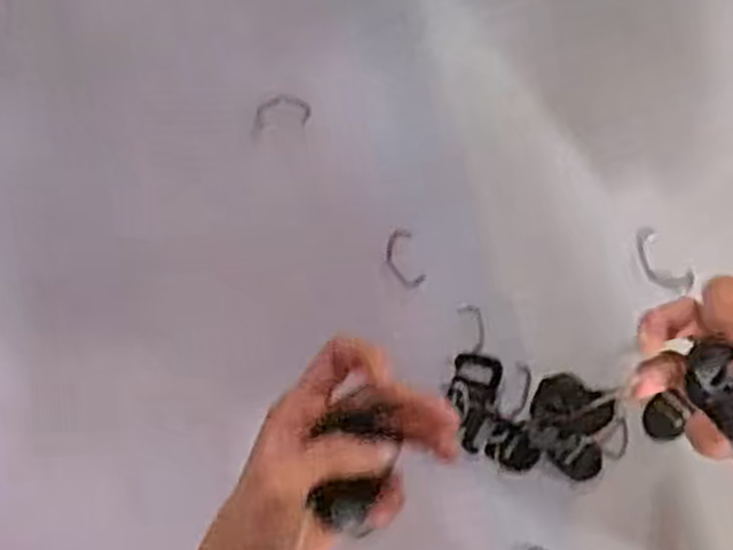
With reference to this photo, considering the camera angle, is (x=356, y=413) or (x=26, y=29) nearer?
(x=356, y=413)

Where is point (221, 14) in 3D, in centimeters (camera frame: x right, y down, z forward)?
(-8.2, -14.8, 50.6)

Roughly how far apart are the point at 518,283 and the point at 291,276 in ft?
0.415

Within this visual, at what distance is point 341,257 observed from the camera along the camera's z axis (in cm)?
49.5

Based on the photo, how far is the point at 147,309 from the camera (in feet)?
1.697

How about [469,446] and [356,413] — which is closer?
[356,413]

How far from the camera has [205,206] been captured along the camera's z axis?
51.4cm

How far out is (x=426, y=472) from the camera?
48.6cm

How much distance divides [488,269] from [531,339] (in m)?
0.045

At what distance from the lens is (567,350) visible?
0.478m

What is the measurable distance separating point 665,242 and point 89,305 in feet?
1.073

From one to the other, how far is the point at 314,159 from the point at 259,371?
12.3 cm

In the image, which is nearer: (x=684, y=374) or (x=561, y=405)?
(x=684, y=374)

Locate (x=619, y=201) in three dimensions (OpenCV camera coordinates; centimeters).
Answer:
(13.8, -4.0, 48.0)

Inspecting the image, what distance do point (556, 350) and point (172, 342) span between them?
0.714 feet

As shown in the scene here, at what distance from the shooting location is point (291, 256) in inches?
19.77

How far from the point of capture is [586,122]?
0.486m

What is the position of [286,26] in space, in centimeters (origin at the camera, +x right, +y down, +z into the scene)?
(-4.5, -14.0, 50.2)

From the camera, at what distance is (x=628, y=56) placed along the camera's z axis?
0.487 m

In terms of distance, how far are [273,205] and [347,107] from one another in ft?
0.228

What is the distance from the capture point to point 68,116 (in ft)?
1.706
